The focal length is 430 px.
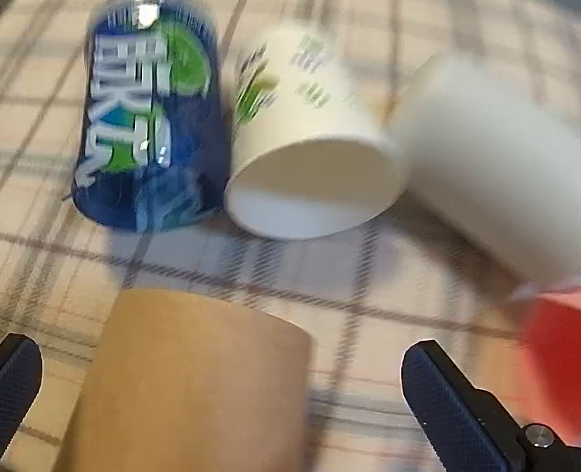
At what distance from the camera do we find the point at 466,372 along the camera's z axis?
0.604ft

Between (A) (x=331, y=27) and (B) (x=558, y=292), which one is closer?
(B) (x=558, y=292)

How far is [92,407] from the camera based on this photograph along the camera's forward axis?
0.362 feet

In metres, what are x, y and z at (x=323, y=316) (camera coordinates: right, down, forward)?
(0.015, 0.036, 0.193)

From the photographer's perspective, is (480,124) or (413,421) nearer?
(480,124)

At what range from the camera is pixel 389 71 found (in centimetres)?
24.4

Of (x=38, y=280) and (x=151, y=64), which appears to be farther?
(x=38, y=280)

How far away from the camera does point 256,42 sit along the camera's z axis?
188 millimetres

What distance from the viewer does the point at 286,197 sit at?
17.5 centimetres

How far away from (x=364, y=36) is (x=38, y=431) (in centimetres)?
29.0

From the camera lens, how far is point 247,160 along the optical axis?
0.152 metres

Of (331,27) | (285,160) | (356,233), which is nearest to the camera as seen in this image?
(285,160)

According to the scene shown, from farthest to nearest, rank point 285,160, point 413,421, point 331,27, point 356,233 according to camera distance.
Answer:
point 331,27, point 356,233, point 413,421, point 285,160

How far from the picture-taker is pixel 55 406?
170 millimetres

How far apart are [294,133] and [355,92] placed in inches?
1.59

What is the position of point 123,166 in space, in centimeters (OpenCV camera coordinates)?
(-5.8, -2.4, 14.3)

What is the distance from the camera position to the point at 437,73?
16.2 centimetres

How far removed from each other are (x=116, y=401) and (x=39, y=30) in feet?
0.928

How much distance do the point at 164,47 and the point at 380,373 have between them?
169 mm

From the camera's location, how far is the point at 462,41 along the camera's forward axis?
256mm

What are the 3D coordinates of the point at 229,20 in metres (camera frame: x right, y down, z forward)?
(-0.036, -0.140, 0.256)

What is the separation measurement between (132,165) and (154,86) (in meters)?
0.036

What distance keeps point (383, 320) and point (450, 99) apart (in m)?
0.100
